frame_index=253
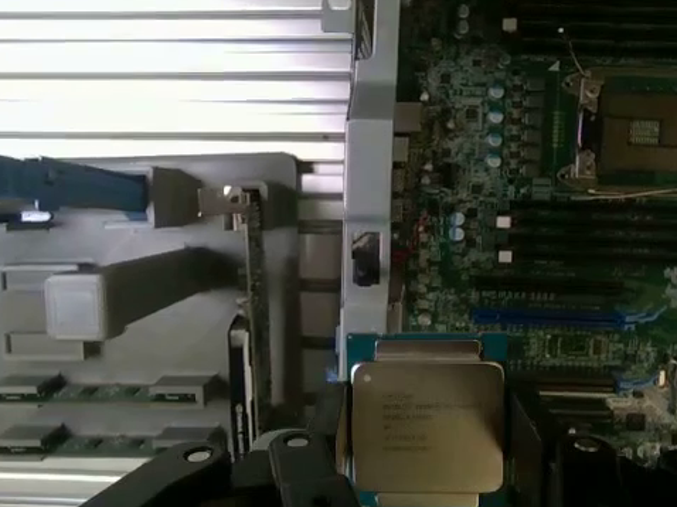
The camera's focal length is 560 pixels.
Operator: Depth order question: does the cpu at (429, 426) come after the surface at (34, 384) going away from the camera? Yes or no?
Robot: no
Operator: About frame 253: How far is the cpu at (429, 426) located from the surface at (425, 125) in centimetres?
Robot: 24.3 centimeters
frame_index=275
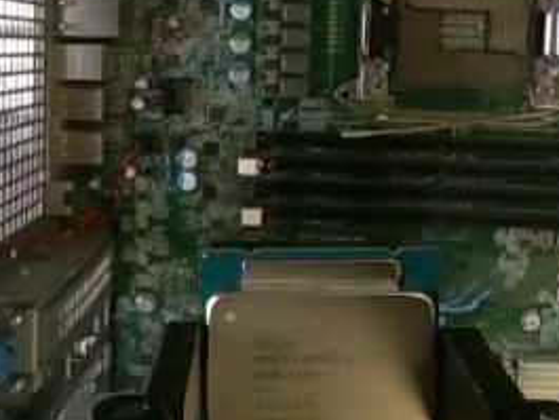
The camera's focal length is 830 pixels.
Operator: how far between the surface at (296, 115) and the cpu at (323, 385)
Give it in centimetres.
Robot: 22.1 centimeters
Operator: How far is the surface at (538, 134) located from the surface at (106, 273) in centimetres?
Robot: 18.9 centimeters
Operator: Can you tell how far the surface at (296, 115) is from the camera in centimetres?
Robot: 35.0 centimeters
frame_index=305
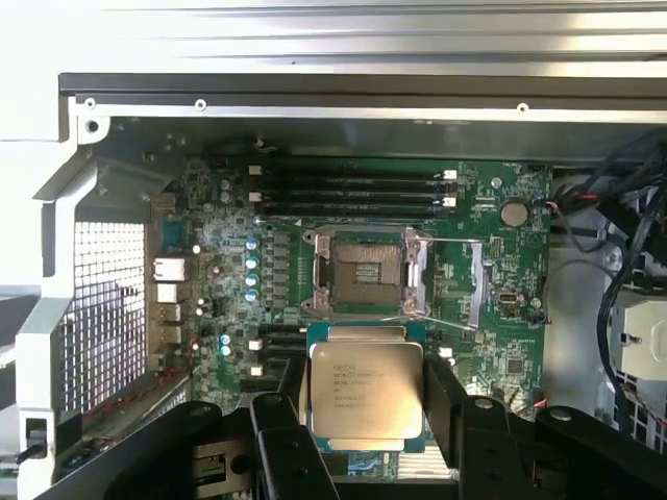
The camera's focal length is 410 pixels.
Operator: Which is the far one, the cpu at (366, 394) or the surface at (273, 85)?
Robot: the surface at (273, 85)
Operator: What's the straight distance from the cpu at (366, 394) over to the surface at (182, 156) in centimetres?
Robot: 23.7 centimeters
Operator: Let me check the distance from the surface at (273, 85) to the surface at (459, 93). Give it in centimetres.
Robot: 8.0 centimeters
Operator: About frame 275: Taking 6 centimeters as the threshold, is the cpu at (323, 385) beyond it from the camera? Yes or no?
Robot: yes
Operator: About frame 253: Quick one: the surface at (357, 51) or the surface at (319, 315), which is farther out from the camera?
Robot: the surface at (319, 315)
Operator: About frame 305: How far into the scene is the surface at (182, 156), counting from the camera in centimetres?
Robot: 30.4 centimeters
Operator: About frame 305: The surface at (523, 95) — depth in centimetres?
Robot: 17.6 centimeters
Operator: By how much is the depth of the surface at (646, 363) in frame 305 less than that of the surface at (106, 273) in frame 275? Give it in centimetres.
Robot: 10.1 centimeters
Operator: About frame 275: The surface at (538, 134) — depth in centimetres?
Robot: 35.0 centimeters
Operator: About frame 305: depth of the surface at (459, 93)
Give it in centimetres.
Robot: 17.5 centimeters
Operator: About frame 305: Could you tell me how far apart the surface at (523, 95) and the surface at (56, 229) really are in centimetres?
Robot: 22.8 centimeters
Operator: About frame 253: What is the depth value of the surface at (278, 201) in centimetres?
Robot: 37.4 centimeters
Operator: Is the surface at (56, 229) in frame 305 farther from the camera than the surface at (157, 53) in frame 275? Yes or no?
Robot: no
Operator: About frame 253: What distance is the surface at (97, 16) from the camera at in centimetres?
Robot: 38.1 centimeters
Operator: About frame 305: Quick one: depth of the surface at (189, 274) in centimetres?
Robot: 32.0 centimeters
